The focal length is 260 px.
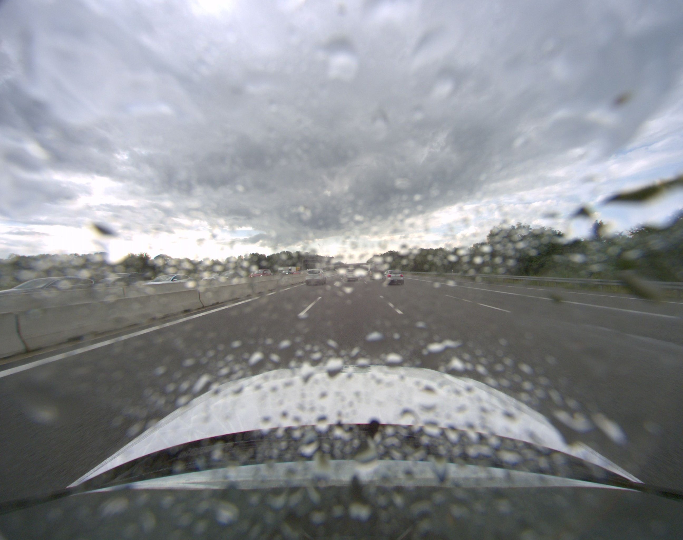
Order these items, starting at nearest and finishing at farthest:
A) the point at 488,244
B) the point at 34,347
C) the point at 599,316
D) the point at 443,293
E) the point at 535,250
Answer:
the point at 34,347 < the point at 599,316 < the point at 443,293 < the point at 535,250 < the point at 488,244

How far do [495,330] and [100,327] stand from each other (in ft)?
32.7

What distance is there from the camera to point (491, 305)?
33.5 ft

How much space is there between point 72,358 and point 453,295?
14467mm

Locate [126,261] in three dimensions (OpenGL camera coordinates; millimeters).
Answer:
(-57703, 1851, -67110)

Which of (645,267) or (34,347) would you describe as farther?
(645,267)

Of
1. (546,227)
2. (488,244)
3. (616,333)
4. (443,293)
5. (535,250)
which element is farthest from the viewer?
(546,227)

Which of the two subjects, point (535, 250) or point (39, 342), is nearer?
point (39, 342)

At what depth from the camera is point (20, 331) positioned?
510 cm

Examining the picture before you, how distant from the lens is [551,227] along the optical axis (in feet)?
173

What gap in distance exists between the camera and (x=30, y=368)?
13.8ft

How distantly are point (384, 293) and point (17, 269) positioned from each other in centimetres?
6679

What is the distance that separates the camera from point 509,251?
4086cm

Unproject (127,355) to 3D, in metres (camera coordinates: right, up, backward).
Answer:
(-4.04, -1.58, -4.73)

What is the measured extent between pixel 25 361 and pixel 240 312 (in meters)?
5.34

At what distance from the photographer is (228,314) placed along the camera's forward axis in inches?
360

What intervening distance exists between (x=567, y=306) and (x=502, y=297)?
3.14m

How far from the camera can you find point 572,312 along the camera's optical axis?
27.5ft

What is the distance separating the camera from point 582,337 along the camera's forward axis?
5.43m

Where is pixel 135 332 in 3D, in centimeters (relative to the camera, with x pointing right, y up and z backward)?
(-538, -160, -652)

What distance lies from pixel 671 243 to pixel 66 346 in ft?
117

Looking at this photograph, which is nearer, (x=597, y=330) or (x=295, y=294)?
(x=597, y=330)

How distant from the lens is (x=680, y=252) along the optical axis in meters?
20.0
